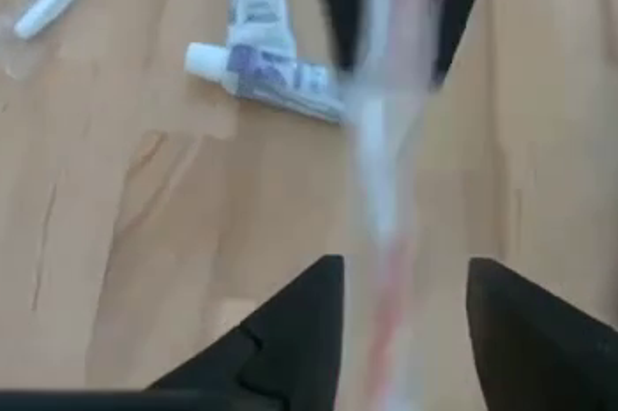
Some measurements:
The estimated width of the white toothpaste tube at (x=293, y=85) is 2.5 cm.
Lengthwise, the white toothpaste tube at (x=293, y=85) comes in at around 7.6 cm.
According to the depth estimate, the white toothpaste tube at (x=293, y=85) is 28.0 cm from the camera.
